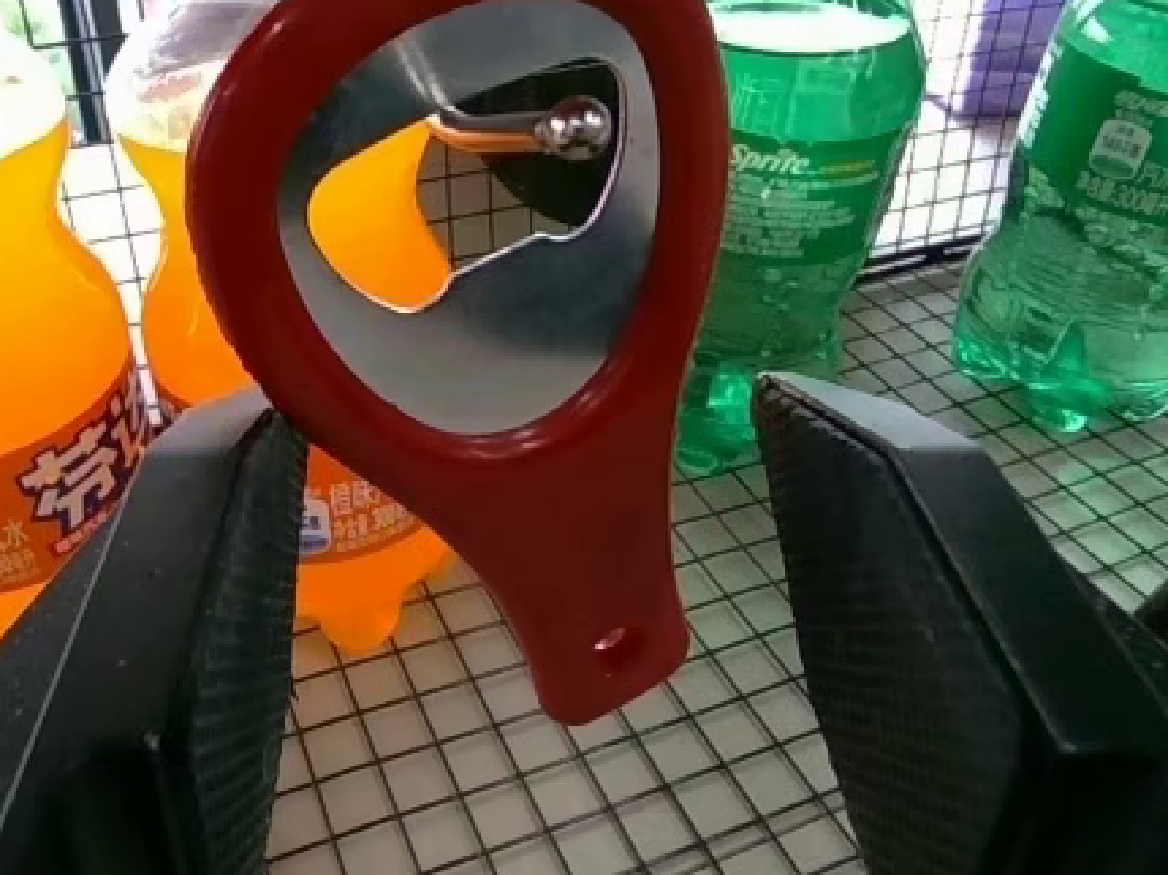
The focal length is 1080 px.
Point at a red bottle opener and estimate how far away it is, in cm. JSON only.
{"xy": [512, 408], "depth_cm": 8.7}
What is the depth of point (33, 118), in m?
0.185
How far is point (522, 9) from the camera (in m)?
0.075
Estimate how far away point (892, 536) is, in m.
0.072
